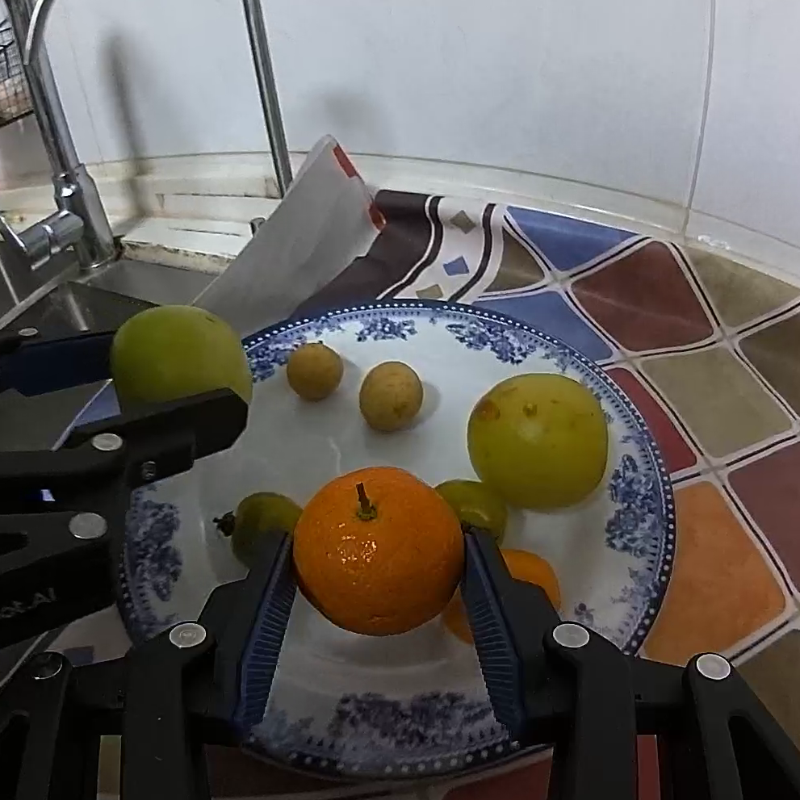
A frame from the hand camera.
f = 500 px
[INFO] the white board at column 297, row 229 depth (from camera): 26.8 centimeters
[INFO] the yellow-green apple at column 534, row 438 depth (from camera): 15.0 centimeters
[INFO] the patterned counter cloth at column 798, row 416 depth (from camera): 19.5 centimeters
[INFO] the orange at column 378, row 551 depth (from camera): 10.1 centimeters
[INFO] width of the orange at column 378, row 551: 3.9 centimeters
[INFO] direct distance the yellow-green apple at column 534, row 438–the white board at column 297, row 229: 18.7 centimeters
